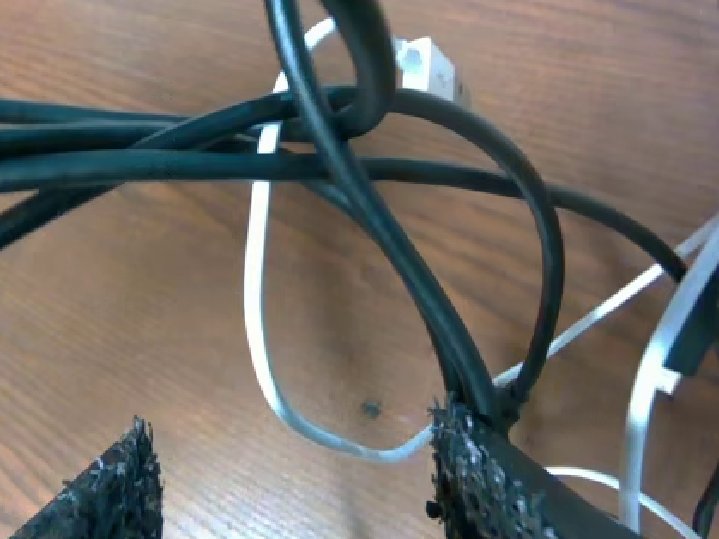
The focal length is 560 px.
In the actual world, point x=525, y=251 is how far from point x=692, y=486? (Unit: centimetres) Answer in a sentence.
They're about 11.7 cm apart.
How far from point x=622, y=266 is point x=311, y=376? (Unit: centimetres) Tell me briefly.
approx 15.4 cm
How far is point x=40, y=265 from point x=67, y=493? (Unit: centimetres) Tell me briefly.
~30.5 cm
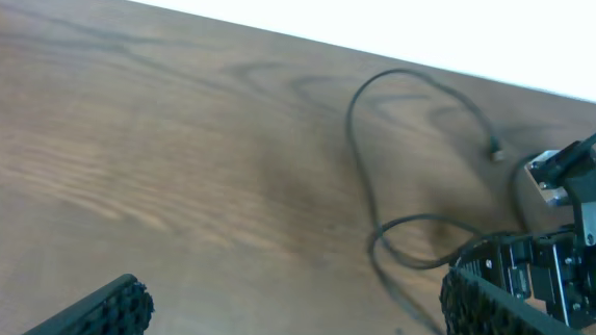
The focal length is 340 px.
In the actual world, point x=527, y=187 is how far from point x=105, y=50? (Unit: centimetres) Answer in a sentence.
They're about 63.0 cm apart.
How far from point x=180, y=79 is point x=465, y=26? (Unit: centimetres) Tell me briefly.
approx 41.0 cm
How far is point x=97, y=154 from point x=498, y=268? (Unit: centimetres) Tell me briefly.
~45.0 cm
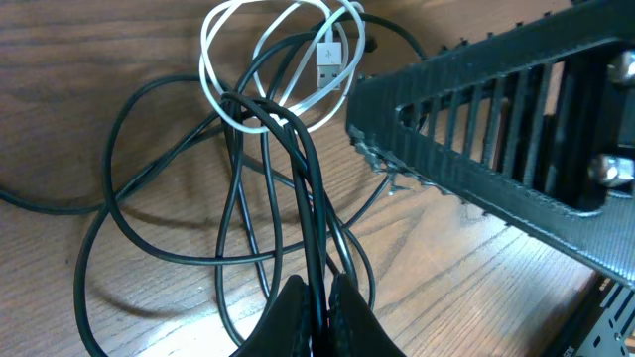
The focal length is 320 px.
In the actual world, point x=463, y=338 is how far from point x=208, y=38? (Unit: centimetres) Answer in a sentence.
They're about 33.5 cm apart.
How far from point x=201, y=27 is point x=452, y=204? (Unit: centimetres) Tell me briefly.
approx 26.9 cm
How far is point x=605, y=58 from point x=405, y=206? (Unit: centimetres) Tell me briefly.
~22.6 cm
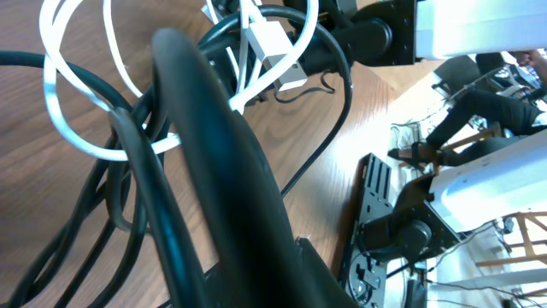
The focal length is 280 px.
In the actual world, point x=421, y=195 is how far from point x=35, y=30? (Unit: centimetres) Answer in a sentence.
They're about 54.4 cm apart.
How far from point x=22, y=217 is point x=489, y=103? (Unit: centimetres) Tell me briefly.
approx 234.4 cm
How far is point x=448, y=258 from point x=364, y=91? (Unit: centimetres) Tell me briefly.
~186.2 cm
